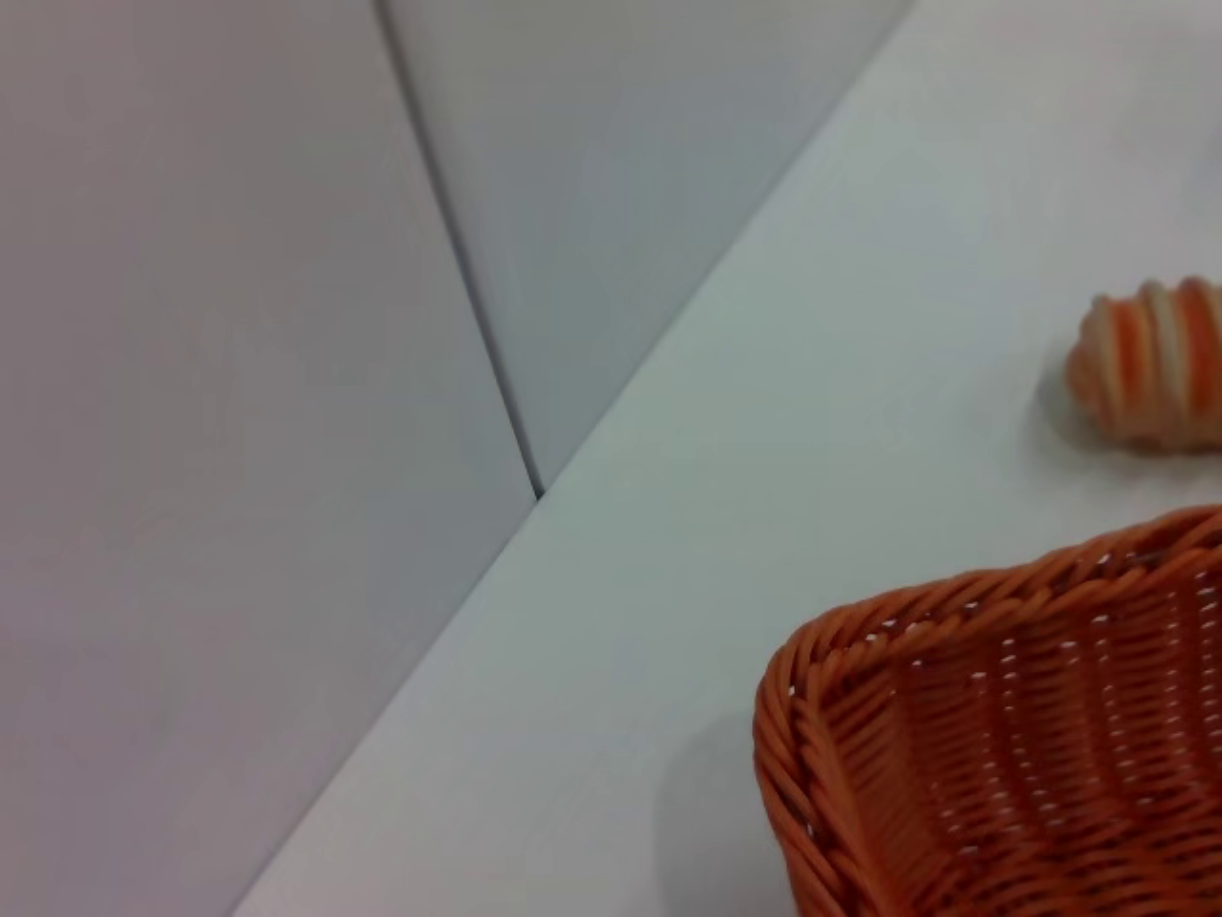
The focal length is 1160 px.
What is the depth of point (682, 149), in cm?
44.2
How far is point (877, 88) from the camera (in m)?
0.581
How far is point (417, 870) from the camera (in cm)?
36.9
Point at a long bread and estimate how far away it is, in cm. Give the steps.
Position in the image: (1150, 365)
Edge pixels: (1142, 285), (1142, 449)
Span in the image = 449 - 285 = 164 px
Physical span ≈ 5.8 cm
Distance from the camera = focal length × physical span / span in the image = 1160 × 5.8 / 164 = 41.0 cm
